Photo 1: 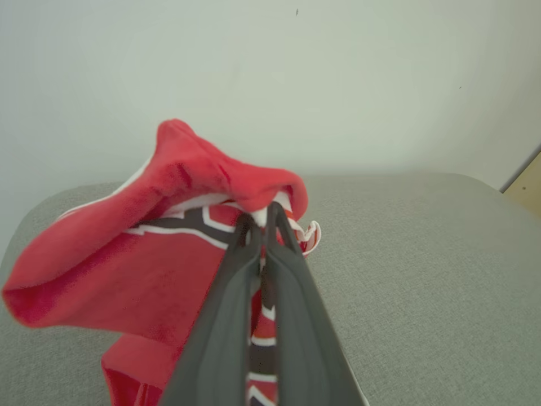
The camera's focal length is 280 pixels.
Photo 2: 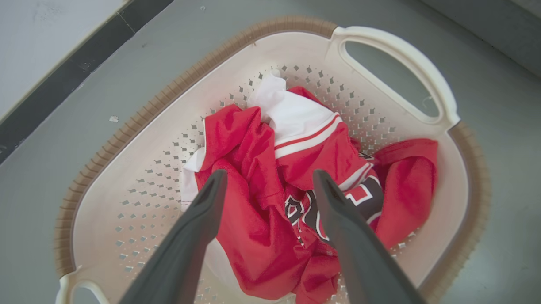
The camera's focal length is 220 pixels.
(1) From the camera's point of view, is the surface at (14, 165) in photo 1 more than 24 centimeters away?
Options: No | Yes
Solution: Yes
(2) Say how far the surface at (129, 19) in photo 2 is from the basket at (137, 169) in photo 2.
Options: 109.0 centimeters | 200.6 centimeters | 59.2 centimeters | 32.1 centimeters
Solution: 32.1 centimeters
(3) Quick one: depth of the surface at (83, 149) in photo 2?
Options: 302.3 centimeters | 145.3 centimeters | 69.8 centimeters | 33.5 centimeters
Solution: 33.5 centimeters
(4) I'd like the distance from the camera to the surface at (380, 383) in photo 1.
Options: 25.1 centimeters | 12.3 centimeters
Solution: 25.1 centimeters
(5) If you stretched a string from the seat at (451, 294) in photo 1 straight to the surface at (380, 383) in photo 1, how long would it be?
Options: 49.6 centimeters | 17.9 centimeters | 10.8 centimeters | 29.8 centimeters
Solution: 17.9 centimeters
